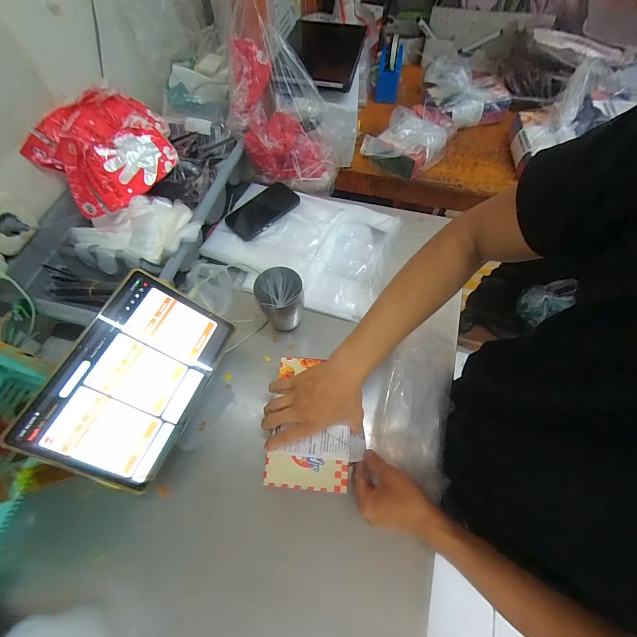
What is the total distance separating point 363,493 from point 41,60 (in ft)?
2.922

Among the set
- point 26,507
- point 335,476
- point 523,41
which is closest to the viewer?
point 335,476

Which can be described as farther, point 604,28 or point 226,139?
point 604,28

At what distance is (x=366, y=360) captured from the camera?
1.322 feet

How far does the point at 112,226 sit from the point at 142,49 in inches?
16.10

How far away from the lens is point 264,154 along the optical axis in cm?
67.2

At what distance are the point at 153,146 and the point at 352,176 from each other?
43.9cm

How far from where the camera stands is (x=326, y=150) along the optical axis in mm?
692

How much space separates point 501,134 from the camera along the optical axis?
2.728ft

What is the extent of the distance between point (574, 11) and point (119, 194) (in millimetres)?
1260

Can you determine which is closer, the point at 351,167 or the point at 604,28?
the point at 351,167

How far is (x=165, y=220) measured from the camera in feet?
2.012

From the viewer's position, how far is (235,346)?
572 millimetres

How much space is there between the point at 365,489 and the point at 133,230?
552 millimetres

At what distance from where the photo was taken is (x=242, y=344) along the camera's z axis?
1.880ft

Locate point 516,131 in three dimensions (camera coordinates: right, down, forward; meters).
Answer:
(0.463, -0.437, 0.767)

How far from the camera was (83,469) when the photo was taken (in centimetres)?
39.9

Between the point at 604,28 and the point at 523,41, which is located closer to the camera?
the point at 523,41

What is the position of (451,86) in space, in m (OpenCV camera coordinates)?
(0.321, -0.559, 0.789)

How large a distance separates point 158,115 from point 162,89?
6.4 centimetres

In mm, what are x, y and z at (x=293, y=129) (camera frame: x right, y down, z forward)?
(-50, -383, 664)

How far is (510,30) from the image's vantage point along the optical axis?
86.0cm

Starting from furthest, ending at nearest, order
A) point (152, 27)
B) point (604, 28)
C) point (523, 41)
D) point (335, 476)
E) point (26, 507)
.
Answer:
point (604, 28), point (523, 41), point (152, 27), point (26, 507), point (335, 476)
